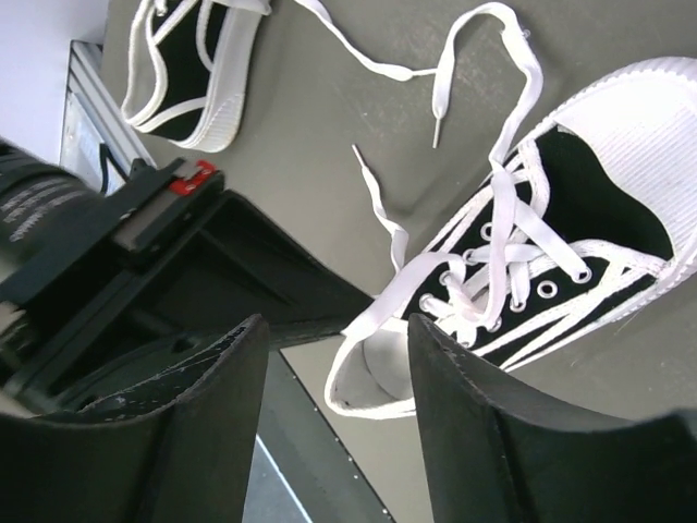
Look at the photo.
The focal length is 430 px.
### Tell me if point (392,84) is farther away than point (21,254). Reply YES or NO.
YES.

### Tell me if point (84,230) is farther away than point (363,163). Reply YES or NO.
NO.

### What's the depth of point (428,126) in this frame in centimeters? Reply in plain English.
Point (428,126) appears at a camera distance of 27.0 centimetres.

